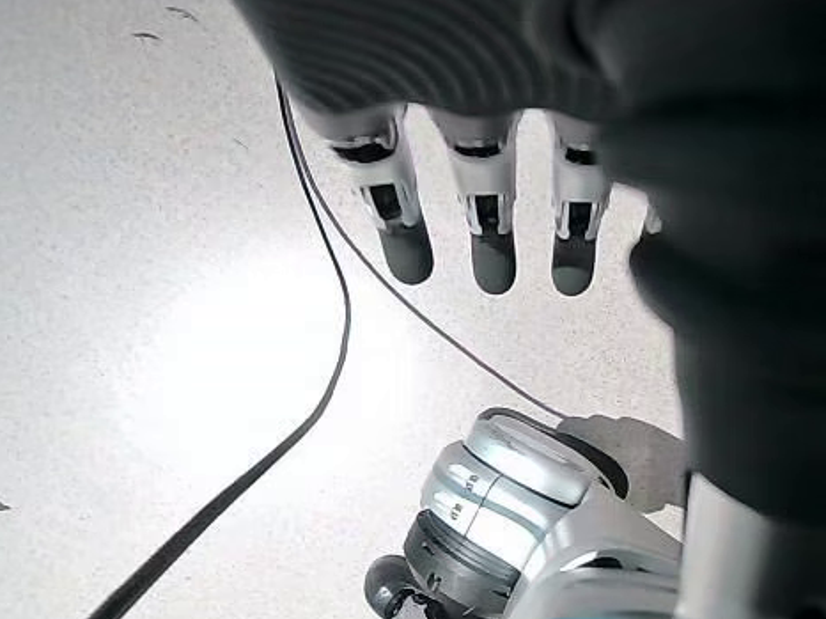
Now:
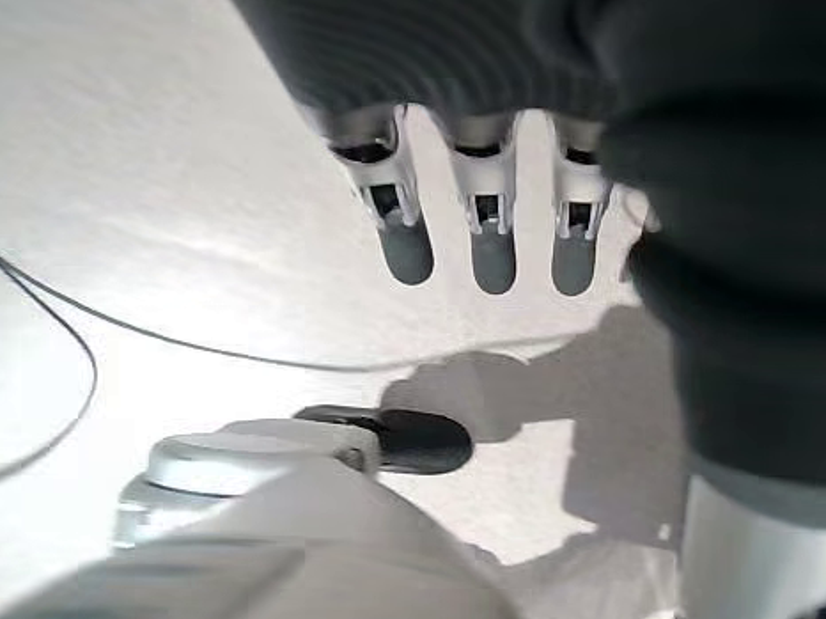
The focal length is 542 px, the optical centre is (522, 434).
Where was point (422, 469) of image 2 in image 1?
hidden
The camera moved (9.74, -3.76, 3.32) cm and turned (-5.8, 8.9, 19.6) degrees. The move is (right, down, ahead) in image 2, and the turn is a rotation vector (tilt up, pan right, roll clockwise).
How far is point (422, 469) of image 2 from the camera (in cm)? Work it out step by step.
Match in image 1: hidden, so can't triangulate
Estimated depth ≈ 62.6 cm
